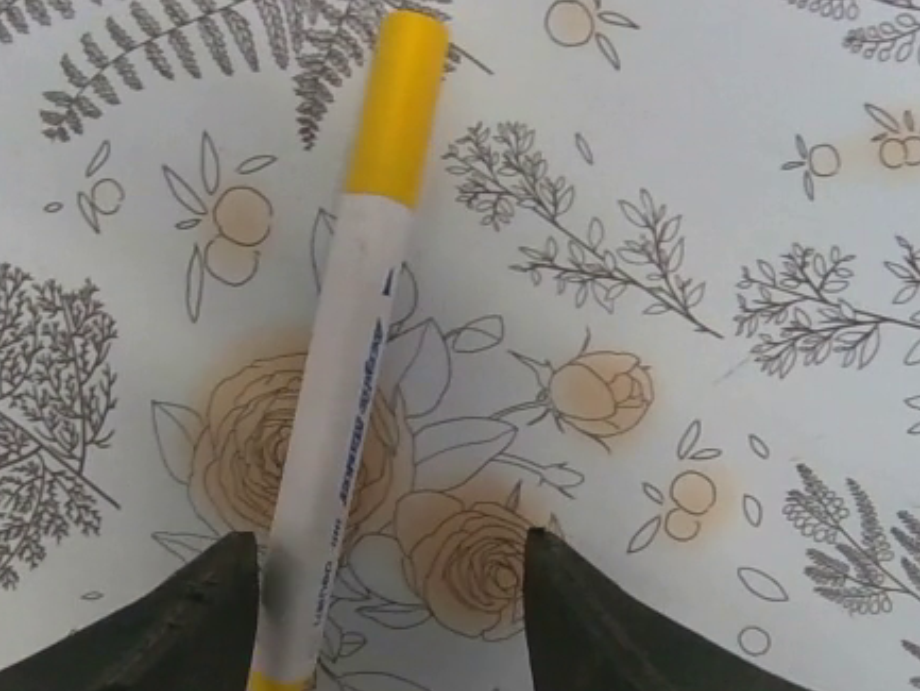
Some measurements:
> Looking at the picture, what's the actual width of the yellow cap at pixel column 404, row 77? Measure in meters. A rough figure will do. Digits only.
0.01
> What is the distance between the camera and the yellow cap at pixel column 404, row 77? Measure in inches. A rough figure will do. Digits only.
5
